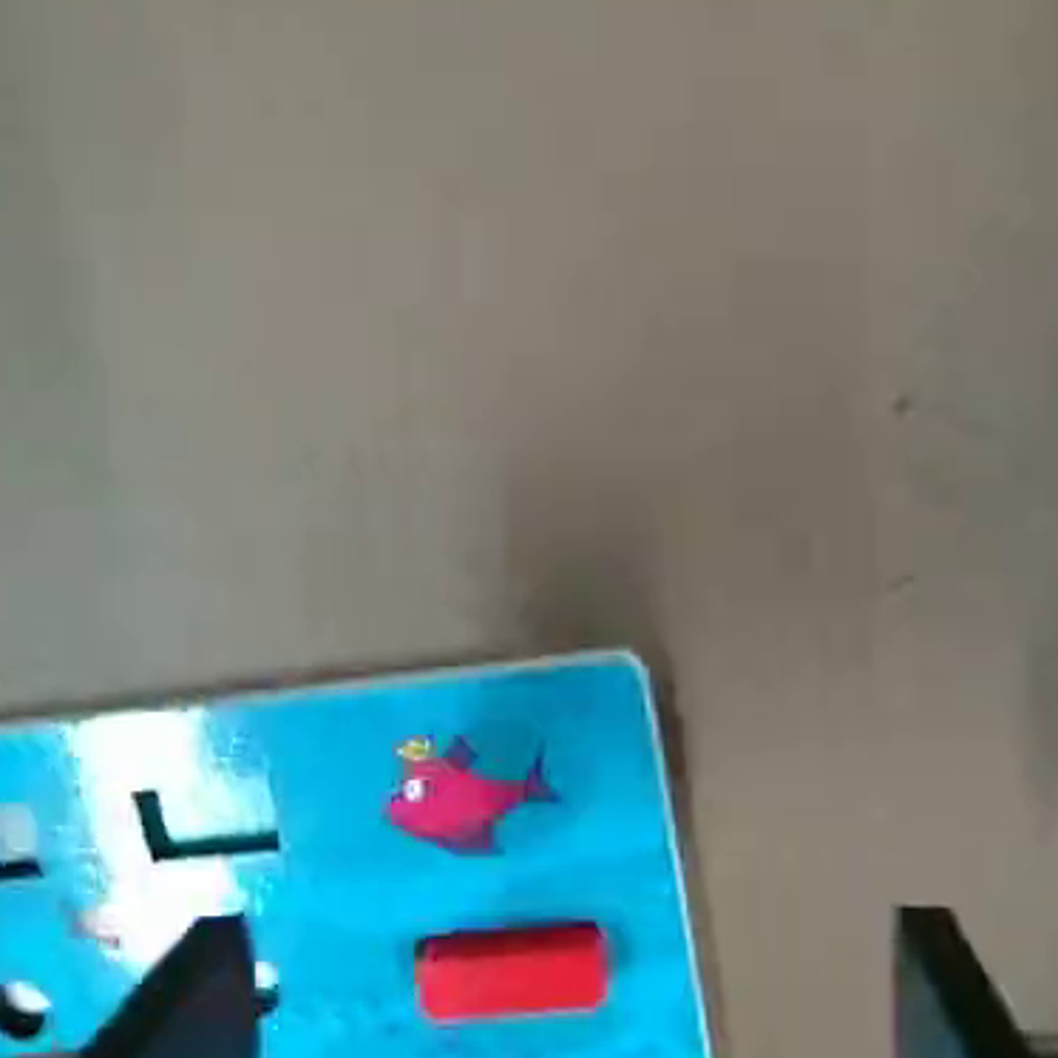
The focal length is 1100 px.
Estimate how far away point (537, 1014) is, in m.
0.186
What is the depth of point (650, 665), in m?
0.184
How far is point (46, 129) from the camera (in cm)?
17.3
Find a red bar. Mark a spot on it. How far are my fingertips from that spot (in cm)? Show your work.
Where the fingertips would meet: at (585, 920), depth ~ 15.6 cm
Red bar: at (509, 968), depth ~ 18.5 cm
Ahead = object depth - fingertip depth = 18.5 - 15.6 = 2.9 cm
Right of the fingertips ~ -1.4 cm
Down from the fingertips ~ 1.8 cm
Straight-line distance = sqrt(ahead**2 + right**2 + down**2) = sqrt(2.9**2 + (-1.4)**2 + 1.8**2) = 3.7 cm
